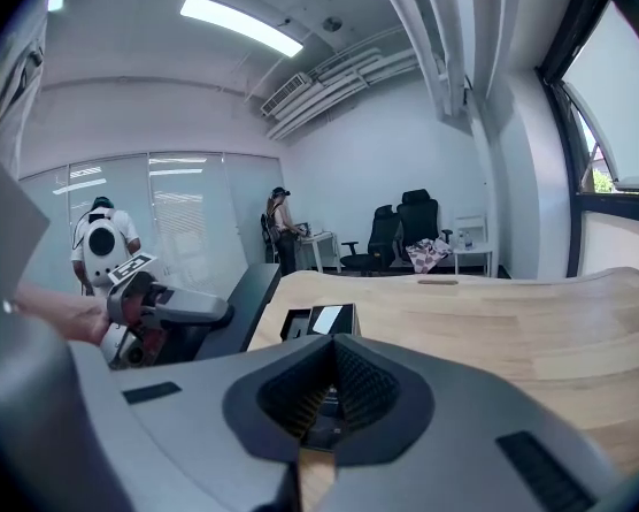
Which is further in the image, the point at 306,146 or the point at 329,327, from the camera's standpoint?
the point at 306,146

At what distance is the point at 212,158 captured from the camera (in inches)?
89.51

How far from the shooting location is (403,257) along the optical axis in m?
1.774

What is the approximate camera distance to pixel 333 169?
8.822 feet

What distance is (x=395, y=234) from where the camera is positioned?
1.979 metres

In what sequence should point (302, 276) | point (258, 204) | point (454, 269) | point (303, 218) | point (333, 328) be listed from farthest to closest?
point (303, 218) > point (258, 204) > point (454, 269) > point (302, 276) > point (333, 328)

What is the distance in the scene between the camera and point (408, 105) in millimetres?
1694

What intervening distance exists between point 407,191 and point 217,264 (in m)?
2.880

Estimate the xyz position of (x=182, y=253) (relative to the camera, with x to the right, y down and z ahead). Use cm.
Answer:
(-188.2, -1.9, 207.1)

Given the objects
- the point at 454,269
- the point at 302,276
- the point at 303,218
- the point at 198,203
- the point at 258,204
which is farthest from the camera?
the point at 303,218

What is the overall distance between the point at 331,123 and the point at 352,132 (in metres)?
0.485

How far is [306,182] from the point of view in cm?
310.3

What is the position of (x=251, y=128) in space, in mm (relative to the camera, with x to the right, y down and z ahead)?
(-1298, -2330, 2673)

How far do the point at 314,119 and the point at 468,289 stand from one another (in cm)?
354.7

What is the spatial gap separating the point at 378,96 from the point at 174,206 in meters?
3.290

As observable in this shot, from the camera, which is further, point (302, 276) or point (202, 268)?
point (202, 268)

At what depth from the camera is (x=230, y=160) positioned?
249.0 cm

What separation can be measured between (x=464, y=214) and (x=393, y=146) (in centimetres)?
130.3

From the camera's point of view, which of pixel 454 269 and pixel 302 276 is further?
pixel 454 269

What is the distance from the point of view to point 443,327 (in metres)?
0.273

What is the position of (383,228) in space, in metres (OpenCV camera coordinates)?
(0.831, -0.360, 2.159)

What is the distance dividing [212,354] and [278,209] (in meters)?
2.634

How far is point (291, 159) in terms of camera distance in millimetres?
3221
